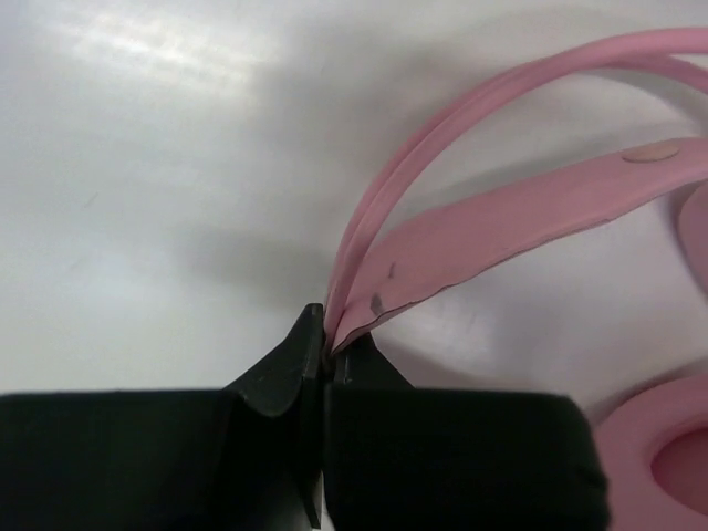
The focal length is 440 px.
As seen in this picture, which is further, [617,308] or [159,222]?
[617,308]

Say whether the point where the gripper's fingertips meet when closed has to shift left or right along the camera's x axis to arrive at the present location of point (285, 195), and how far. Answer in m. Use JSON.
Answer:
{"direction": "left", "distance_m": 0.018}

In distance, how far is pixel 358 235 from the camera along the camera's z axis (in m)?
0.109

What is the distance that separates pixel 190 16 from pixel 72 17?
0.114ft

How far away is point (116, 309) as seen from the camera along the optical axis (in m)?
0.165

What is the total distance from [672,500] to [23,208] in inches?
9.95

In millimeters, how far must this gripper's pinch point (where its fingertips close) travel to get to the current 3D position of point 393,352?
46

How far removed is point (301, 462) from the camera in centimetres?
7.1

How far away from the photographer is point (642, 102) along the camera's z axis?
15.7 centimetres

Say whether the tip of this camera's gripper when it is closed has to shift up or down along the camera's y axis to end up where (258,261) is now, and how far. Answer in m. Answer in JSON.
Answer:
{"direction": "up", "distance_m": 0.020}

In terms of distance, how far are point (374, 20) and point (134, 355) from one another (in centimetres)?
15.3

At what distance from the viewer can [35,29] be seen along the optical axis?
5.12 inches

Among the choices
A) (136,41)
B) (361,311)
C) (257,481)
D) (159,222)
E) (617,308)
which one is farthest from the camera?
(617,308)

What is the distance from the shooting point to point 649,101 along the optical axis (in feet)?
0.515

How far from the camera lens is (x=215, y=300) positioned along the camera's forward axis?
0.168 metres

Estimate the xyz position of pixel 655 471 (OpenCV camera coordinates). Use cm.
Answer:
(12.2, 8.2, 17.4)

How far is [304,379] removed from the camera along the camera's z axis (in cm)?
8.5

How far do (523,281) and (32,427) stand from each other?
174 millimetres

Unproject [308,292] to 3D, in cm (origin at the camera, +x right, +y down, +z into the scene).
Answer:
(-1.8, 0.9, 17.1)

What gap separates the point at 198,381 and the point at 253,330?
34 millimetres

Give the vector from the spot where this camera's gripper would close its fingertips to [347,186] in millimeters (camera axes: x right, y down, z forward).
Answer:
(4, -47, 8)

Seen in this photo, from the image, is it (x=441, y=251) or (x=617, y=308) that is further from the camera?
(x=617, y=308)

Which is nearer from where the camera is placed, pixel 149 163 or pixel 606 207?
pixel 606 207

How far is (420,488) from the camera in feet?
0.098

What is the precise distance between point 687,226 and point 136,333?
0.710ft

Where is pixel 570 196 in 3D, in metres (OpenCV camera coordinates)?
(0.054, -0.018, 0.108)

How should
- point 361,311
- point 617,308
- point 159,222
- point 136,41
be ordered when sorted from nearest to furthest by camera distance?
point 361,311 → point 136,41 → point 159,222 → point 617,308
